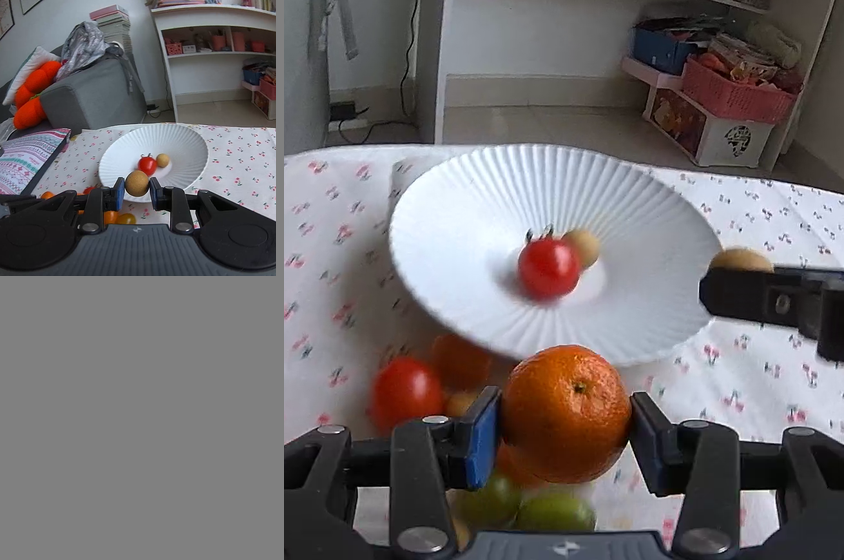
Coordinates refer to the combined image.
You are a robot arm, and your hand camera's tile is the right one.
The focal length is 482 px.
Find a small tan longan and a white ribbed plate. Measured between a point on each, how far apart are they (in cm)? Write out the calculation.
Small tan longan: pixel (583, 244), depth ≈ 31.4 cm
White ribbed plate: pixel (464, 209), depth ≈ 32.1 cm
Difference in the image plane ≈ 8.4 cm
Depth difference = 32.1 - 31.4 = 0.7 cm
Straight-line distance = √(difference in the image plane² + depth difference²) = √(8.4² + 0.7²) = 8.4 cm
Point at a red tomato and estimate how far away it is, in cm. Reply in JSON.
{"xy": [548, 268], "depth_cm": 28.7}
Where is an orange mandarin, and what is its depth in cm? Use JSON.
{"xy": [567, 412], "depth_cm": 12.7}
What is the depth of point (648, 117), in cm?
144.0
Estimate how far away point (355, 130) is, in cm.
108.5
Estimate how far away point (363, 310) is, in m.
0.277
